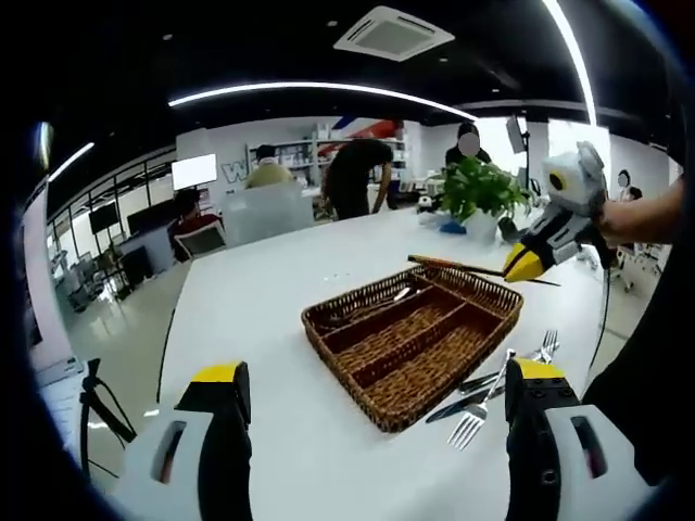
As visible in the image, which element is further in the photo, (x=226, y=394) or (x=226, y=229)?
(x=226, y=229)

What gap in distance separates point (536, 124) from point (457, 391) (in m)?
5.89

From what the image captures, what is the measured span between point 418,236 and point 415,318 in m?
0.54

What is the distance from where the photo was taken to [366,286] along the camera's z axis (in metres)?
0.46

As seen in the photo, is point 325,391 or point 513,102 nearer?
point 325,391

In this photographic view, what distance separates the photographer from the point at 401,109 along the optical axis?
503.2 centimetres

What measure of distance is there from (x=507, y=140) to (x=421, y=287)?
5.60 m

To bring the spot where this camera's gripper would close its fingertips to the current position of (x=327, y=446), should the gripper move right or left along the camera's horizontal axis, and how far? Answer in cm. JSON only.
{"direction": "left", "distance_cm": 4.4}

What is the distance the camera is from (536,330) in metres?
0.35

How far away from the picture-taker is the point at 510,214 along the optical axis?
0.73 meters

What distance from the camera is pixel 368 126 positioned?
5.16 meters

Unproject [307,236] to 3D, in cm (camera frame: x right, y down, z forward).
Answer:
(-27.4, -14.2, 100.7)

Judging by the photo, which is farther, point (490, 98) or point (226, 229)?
point (490, 98)

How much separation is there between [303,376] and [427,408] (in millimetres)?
186

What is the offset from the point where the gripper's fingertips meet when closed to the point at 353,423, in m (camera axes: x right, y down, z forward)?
(-0.016, 0.142, 0.110)

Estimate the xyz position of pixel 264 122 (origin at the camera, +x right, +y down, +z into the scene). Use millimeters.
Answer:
(-2376, -3320, 4073)

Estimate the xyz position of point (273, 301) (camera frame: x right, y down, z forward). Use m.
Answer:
(-0.227, 0.080, 0.510)

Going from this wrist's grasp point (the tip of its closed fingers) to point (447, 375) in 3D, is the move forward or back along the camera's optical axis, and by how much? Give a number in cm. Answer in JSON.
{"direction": "forward", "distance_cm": 11.8}

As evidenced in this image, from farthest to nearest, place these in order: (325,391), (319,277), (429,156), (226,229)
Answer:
(429,156) > (226,229) > (319,277) > (325,391)

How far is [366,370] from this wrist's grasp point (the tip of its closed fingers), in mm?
182

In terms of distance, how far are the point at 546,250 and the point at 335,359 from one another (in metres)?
0.30

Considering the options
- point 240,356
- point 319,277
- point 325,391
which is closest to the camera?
point 325,391

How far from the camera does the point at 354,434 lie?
8.57 inches

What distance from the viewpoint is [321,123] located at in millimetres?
4673

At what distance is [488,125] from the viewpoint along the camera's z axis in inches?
169.40

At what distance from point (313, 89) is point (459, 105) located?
350.6 cm

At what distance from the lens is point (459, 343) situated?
0.35 m
